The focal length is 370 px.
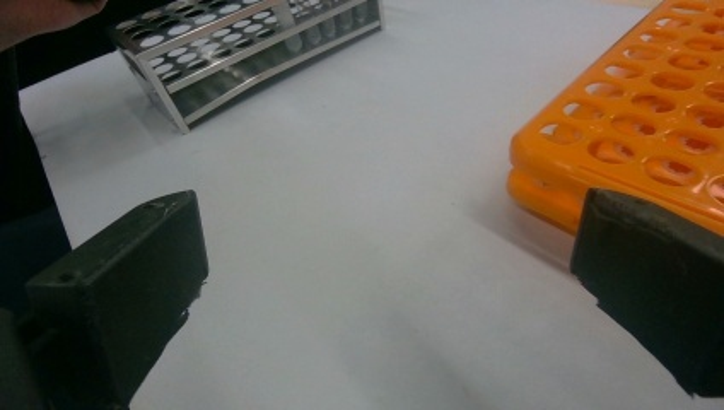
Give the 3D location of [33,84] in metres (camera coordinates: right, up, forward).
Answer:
(-0.463, 0.170, 0.521)

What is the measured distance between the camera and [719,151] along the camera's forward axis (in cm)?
14.9

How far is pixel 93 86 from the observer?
17.17 inches

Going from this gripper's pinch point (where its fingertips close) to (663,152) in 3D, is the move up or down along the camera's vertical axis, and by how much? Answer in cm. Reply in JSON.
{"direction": "up", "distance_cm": 2.8}

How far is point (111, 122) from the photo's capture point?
367mm

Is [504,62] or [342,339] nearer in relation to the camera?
[342,339]

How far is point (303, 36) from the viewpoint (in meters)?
0.362

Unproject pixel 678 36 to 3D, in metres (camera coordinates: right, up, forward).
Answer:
(0.182, 0.096, 0.212)

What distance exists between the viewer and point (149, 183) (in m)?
0.284

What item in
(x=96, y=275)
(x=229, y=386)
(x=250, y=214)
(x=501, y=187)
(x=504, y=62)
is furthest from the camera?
(x=504, y=62)

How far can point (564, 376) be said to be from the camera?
0.145 m

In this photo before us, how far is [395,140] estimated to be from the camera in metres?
0.269

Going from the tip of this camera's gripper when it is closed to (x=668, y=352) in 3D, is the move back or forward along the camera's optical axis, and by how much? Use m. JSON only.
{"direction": "back", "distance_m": 0.046}

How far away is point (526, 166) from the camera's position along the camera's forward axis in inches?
6.84

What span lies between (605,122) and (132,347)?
0.198m

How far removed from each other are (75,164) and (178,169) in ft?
0.360

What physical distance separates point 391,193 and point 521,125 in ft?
0.351

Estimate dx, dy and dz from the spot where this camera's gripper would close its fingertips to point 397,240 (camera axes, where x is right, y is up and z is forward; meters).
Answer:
(0.011, -0.013, 0.095)

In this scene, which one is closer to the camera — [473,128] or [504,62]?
[473,128]

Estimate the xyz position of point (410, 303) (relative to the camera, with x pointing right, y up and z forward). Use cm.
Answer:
(2.4, -4.8, 17.9)

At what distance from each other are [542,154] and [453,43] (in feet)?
0.773

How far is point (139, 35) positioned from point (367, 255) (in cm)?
27.3

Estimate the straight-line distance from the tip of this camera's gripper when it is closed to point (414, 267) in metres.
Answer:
0.087

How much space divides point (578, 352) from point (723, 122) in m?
0.121

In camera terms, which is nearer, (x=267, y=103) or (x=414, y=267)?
(x=414, y=267)

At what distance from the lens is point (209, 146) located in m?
0.307

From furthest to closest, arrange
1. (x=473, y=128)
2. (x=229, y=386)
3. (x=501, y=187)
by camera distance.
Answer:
(x=473, y=128) > (x=501, y=187) > (x=229, y=386)
